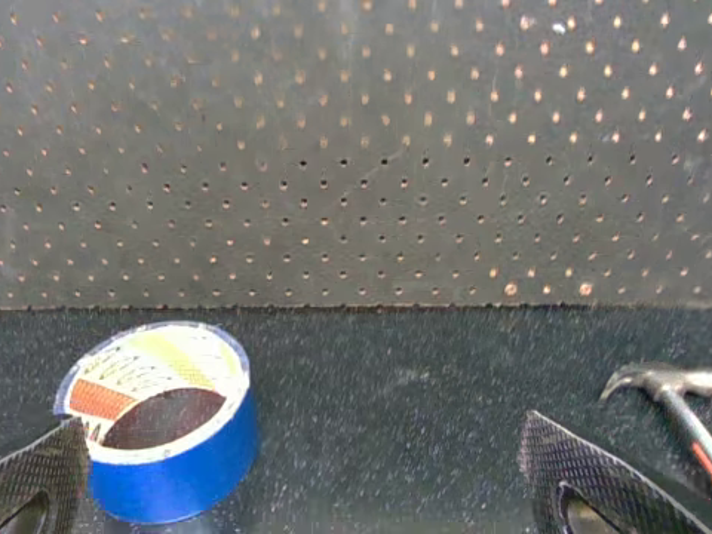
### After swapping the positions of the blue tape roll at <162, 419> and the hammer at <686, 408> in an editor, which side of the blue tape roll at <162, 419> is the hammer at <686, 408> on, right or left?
left

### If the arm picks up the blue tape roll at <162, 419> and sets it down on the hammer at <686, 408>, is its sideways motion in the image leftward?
no

